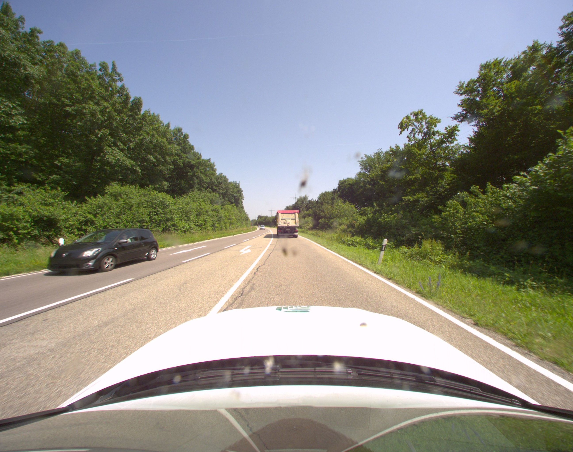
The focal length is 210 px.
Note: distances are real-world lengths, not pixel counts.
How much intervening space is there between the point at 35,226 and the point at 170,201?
10802 mm

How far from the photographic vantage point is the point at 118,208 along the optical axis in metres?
16.9

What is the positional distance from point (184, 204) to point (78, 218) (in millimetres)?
13948

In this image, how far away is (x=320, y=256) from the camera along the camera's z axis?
10611 millimetres

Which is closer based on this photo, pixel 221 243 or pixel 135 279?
pixel 135 279

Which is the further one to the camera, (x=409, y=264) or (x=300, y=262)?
(x=300, y=262)

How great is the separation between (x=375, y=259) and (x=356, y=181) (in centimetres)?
4416

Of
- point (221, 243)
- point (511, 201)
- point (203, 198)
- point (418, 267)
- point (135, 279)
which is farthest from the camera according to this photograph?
point (203, 198)

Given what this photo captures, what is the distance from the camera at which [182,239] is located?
22359 millimetres

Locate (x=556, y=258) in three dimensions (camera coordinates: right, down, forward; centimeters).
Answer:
(799, 101, 644)

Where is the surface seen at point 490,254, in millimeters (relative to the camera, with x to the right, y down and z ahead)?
(7643, 1125, 8192)

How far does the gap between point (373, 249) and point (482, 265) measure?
6812 mm

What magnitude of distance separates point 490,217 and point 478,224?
33.0 inches

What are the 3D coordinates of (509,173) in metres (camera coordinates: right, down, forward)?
(13.51, -3.12, 13.22)

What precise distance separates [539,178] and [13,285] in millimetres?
15077

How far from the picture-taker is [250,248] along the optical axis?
46.5 feet

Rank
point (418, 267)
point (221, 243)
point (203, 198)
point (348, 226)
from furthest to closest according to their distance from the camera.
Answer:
point (203, 198) > point (348, 226) > point (221, 243) > point (418, 267)

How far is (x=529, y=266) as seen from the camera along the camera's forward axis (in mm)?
6193

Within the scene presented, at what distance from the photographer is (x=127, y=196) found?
1867 cm

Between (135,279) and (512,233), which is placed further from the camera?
(512,233)

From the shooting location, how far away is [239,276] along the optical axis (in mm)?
6534

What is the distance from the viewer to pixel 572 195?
5.67 m

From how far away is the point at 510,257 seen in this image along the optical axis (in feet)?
25.0
